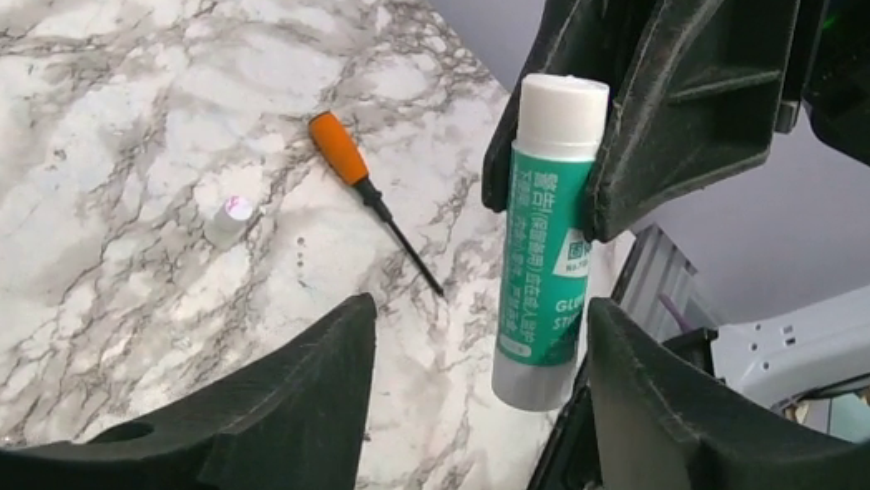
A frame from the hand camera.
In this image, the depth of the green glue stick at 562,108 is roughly 5 inches.
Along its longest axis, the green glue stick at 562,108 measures 3 inches.
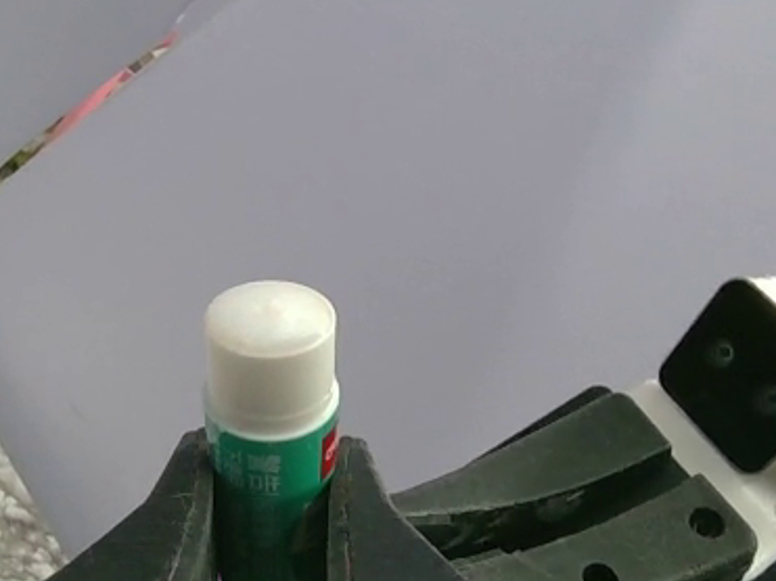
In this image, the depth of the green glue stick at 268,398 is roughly 4 inches.
